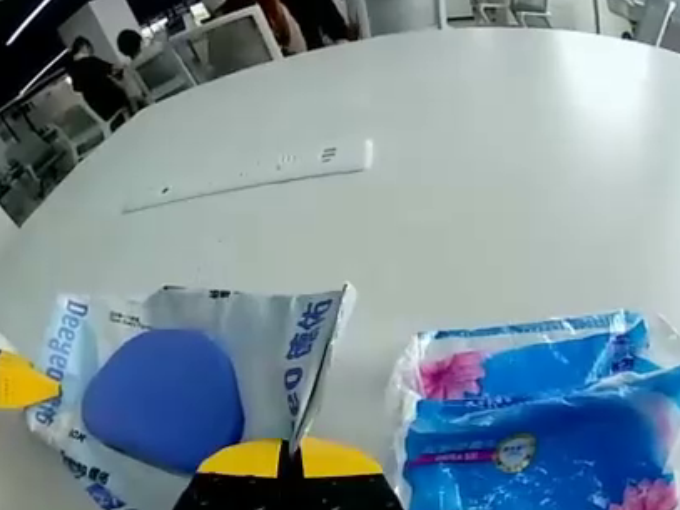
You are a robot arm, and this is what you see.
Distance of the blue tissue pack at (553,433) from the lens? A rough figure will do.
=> 11 centimetres
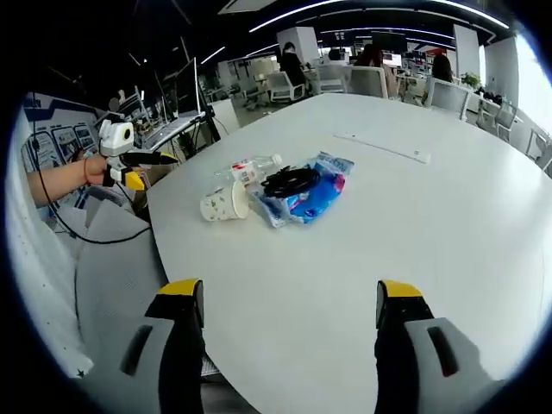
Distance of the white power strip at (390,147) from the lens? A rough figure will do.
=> 43 centimetres
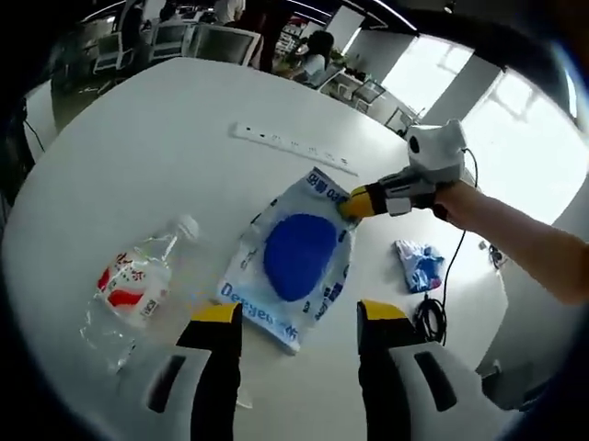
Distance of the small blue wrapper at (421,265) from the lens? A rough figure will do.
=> 32 centimetres
